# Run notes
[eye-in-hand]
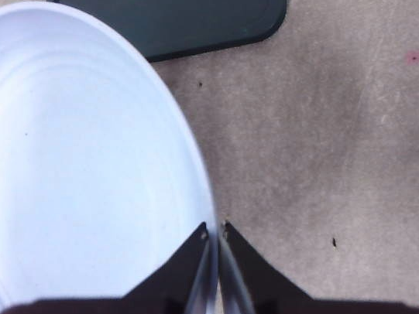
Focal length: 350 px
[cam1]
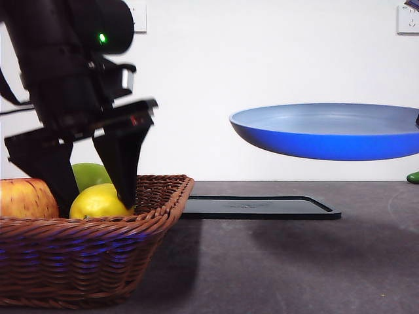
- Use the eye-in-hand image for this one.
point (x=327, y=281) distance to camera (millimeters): 232
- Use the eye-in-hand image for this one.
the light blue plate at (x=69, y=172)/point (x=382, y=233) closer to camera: light blue plate at (x=69, y=172)
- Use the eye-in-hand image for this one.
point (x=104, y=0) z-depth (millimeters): 362
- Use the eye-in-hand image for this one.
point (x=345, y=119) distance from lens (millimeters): 246
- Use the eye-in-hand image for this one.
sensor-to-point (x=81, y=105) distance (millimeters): 178
